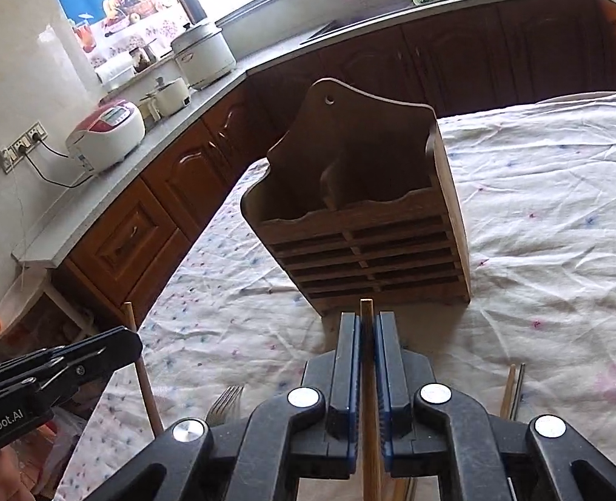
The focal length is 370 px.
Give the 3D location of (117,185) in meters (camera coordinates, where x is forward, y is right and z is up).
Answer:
(1.039, -0.595, 0.188)

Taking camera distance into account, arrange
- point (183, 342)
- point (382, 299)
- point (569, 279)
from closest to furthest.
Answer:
point (569, 279)
point (382, 299)
point (183, 342)

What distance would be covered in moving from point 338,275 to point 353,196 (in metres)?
0.069

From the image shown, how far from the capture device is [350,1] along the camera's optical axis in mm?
1575

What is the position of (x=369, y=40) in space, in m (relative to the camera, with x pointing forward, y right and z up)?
(1.204, 0.206, 0.767)

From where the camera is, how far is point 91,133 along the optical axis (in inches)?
44.29

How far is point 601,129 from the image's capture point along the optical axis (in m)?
0.329

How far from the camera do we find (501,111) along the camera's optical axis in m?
0.445

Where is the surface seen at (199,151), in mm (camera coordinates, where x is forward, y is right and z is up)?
(1319, -413, 359)

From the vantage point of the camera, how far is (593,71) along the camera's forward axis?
0.898 m

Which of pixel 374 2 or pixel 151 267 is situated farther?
pixel 374 2

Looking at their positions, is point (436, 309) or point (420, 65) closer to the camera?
point (436, 309)

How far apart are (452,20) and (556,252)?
1.121m

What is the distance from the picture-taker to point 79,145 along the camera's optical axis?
46.37 inches

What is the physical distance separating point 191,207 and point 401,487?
4.031 feet

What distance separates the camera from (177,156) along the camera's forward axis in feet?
4.065

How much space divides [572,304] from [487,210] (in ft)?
0.466

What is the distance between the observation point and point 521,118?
0.412 meters

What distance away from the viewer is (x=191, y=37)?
1.515 meters

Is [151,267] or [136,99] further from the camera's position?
[136,99]

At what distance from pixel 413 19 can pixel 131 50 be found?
4.725 ft

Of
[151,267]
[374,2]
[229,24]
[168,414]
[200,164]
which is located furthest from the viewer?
[229,24]

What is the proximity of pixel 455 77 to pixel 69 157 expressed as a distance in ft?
5.265
